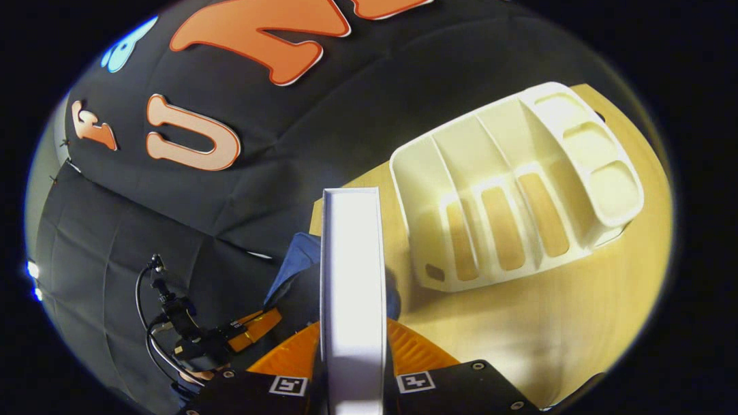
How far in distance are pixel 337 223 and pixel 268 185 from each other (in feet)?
2.03

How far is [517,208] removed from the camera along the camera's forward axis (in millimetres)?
346

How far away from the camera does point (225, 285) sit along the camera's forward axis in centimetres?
66.8

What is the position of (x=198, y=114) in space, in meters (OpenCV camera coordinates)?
(-0.350, -0.243, 0.316)

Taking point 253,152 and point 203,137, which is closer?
point 203,137

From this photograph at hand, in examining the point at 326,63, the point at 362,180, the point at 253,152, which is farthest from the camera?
the point at 362,180

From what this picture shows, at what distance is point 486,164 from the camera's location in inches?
13.77

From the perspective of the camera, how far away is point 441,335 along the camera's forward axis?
1.069 feet

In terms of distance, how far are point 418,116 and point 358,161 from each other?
0.748 feet

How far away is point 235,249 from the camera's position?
773mm

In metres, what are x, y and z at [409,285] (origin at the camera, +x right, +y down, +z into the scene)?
(0.090, 0.185, 0.428)

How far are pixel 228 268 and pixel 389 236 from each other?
649mm

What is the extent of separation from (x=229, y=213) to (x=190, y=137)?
42.3 centimetres

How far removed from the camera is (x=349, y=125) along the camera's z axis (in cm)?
45.5

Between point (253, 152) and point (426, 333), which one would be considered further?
point (253, 152)

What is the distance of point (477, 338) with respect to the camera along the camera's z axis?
280 millimetres

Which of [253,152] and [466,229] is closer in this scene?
[466,229]

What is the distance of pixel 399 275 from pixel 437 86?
1.514ft

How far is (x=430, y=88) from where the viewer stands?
36.3 cm

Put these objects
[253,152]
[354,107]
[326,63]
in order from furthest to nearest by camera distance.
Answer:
[253,152]
[354,107]
[326,63]

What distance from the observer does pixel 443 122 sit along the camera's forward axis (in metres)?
0.47

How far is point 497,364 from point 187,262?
0.99 metres

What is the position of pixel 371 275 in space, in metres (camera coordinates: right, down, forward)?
(0.002, 0.038, 0.103)
